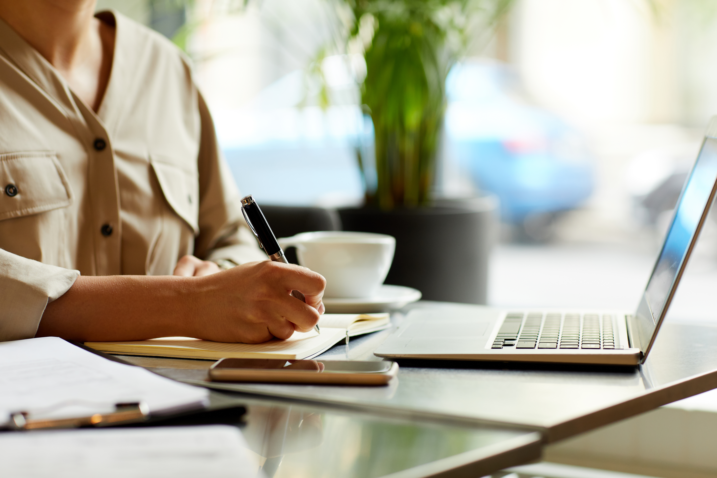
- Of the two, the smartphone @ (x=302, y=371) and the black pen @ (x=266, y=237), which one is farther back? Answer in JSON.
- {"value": "black pen"}
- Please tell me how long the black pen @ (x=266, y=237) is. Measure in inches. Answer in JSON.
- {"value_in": 5.4}
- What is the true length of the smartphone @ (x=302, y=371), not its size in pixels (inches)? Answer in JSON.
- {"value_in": 5.6}
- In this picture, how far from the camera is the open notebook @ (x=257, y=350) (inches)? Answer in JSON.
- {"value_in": 34.9}
